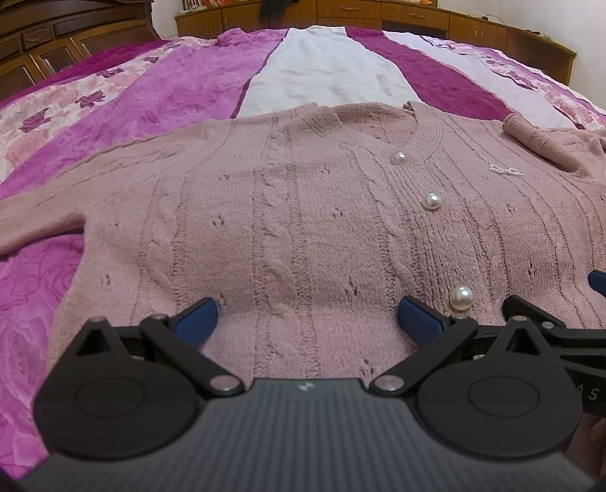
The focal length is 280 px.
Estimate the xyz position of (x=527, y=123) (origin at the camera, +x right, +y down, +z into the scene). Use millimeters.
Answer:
(282, -142, 258)

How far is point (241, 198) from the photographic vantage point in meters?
0.182

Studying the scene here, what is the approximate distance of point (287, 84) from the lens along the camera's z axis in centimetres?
42.1

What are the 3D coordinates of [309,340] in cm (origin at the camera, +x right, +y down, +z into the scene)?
(0.1, 5.1, 12.9)

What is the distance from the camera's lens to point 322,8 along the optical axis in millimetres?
1699

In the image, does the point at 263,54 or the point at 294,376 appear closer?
the point at 294,376

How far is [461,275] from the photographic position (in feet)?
0.474

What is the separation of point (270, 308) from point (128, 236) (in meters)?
0.105

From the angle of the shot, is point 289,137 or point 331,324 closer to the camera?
point 331,324

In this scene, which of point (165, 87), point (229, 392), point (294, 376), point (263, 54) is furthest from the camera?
point (263, 54)

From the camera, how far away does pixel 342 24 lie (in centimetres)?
178.5

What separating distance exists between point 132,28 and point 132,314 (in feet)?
5.876

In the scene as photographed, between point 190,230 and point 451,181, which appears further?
point 451,181

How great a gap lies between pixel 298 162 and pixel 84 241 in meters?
0.168

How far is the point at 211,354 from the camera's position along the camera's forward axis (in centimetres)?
12.6

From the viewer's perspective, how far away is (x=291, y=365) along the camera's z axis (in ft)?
0.399

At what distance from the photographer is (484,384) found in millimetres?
51

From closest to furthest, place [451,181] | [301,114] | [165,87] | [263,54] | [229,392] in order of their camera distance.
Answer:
[229,392]
[451,181]
[301,114]
[165,87]
[263,54]

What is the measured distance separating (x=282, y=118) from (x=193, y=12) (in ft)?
7.872

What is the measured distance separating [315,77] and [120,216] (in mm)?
413

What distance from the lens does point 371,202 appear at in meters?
0.177

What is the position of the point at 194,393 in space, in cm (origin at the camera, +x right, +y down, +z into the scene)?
(-2.6, 3.6, 5.3)

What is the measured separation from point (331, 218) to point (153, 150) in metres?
0.216
